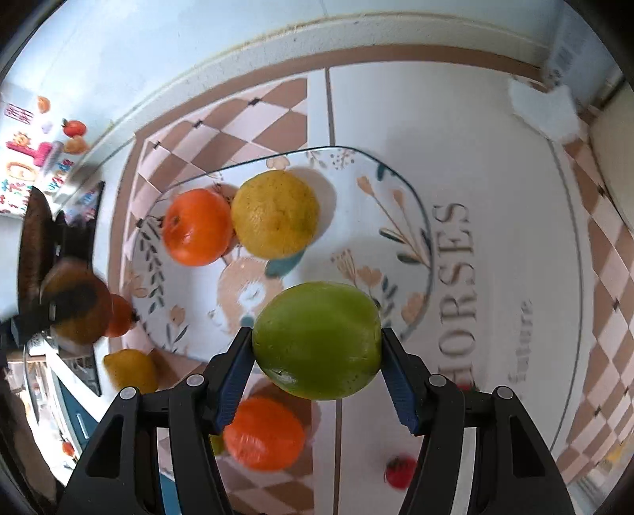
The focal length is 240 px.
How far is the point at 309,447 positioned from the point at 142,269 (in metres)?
0.24

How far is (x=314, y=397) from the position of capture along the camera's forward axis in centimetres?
9.7

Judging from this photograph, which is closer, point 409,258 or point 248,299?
point 409,258

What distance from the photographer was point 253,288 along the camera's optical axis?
7.29 inches

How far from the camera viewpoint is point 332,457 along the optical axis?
16.2 centimetres

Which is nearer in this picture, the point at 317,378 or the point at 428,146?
the point at 317,378

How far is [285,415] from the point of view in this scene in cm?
15.1

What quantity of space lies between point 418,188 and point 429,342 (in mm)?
112

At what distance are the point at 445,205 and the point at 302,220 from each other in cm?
10.7

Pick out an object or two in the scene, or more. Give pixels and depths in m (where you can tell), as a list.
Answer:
- yellow citrus fruit (274, 214): 0.133 m
- brown apple (96, 316)
- red cherry tomato (398, 470): 0.128 m
- green apple (317, 342): 0.090 m

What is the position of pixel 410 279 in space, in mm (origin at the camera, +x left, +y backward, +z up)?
(-59, -142, -6)

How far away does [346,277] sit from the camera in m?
0.17

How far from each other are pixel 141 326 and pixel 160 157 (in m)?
0.22

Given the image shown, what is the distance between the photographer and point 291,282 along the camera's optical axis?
0.580 ft

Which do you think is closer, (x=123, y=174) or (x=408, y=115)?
(x=408, y=115)

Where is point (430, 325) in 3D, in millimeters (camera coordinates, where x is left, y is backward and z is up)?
(-80, -154, -39)

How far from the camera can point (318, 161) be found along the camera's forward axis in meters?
0.16

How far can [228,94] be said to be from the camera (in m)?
0.23
